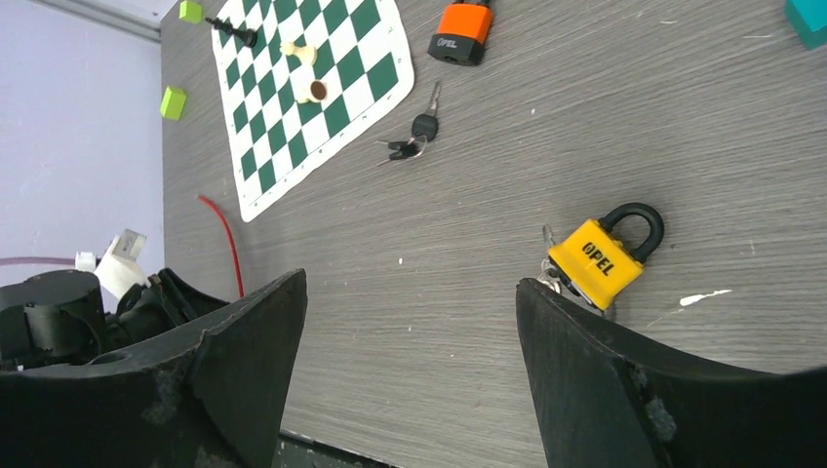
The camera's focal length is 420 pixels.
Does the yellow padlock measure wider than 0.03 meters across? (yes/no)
yes
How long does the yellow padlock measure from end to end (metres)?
0.067 meters
